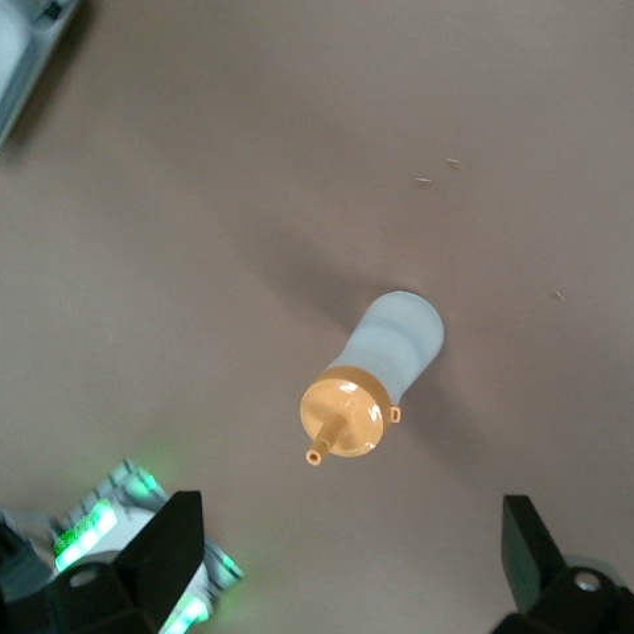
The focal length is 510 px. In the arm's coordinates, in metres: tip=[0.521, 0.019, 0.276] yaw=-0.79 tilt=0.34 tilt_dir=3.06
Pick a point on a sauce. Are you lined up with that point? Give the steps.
Sauce: pixel (374, 375)
Spot straight below the gripper: (461, 283)
Offset right in the picture: about -0.028 m
Offset up in the picture: about -0.013 m
Picture right, in the arm's axes = (cos(yaw), sin(yaw)) = (cos(-0.79), sin(-0.79)) = (0.704, -0.710)
Picture up, in the arm's axes = (-sin(yaw), cos(yaw)) = (0.710, 0.704)
Move = offset right * picture right + offset up * picture up = -0.028 * (0.704, -0.710) + (-0.013) * (0.710, 0.704) = (-0.029, 0.011) m
New position = tip + move = (0.521, 0.019) + (-0.029, 0.011) = (0.492, 0.030) m
Length of the move = sqrt((-0.029)^2 + 0.011^2) = 0.031 m
Lined up (within 0.02 m)? 0.031 >= 0.02, so no
